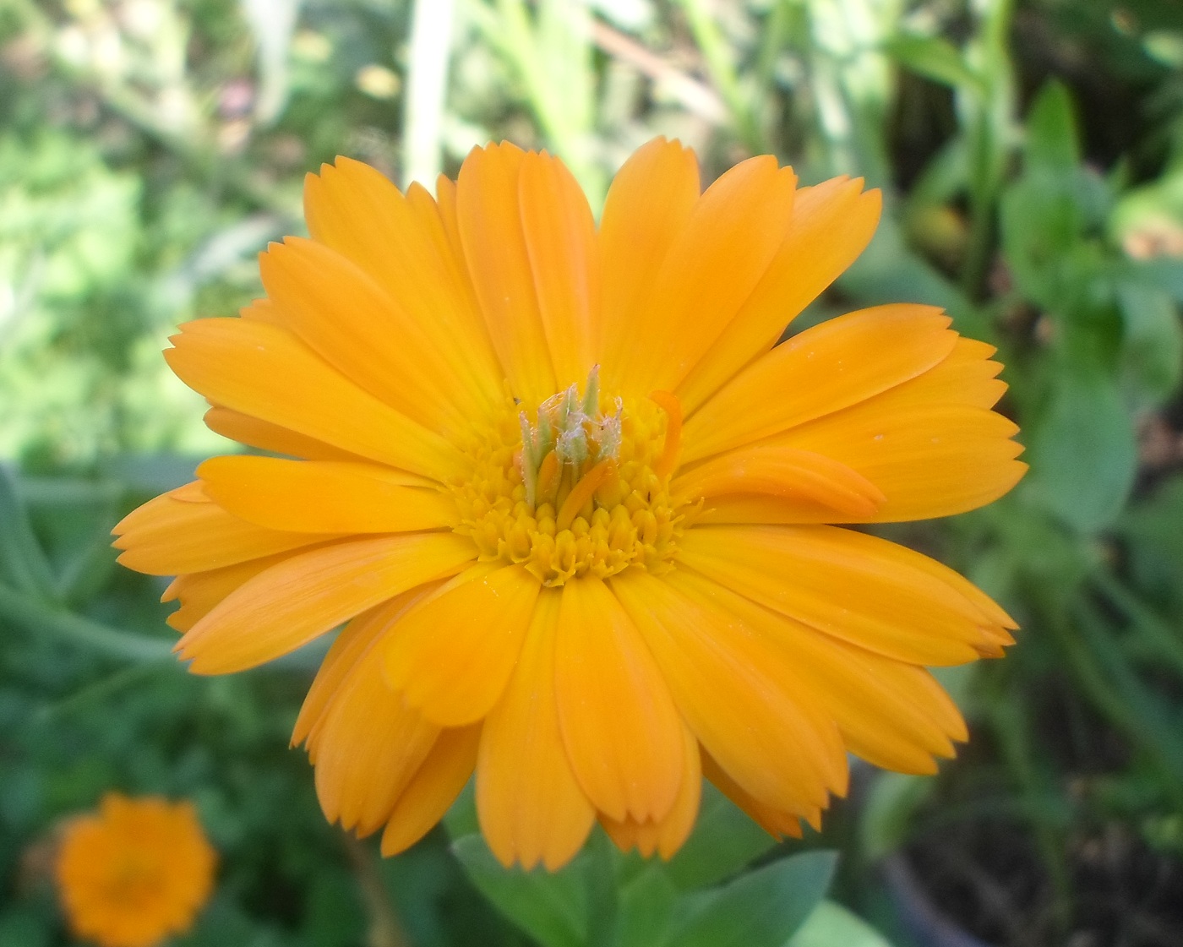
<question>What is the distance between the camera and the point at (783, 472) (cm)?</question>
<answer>9.8 cm</answer>
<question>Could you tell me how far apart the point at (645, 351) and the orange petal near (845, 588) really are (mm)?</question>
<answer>28 mm</answer>
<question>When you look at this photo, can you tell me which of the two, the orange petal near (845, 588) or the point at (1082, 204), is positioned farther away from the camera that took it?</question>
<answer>the point at (1082, 204)</answer>
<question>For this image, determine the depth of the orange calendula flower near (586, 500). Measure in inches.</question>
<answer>4.2 in</answer>
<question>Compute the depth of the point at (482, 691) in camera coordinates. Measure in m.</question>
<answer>0.090 m</answer>
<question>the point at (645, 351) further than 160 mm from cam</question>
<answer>no</answer>
